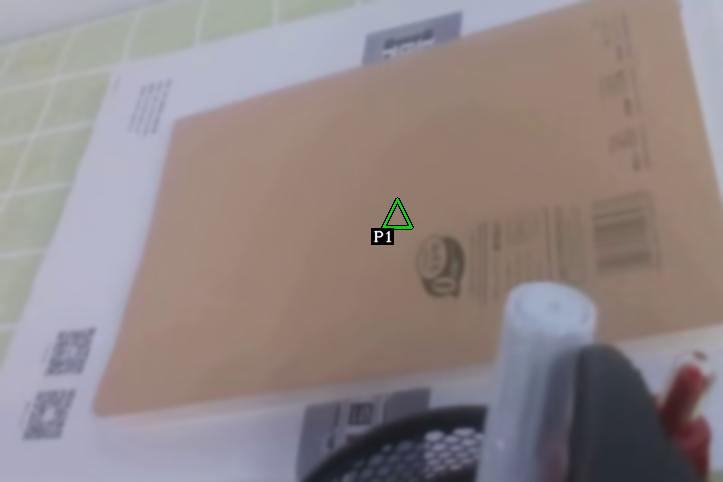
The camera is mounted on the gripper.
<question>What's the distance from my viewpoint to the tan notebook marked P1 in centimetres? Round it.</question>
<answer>The tan notebook marked P1 sits about 28 centimetres away.</answer>
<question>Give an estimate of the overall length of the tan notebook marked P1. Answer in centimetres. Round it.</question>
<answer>It's 21 centimetres long.</answer>
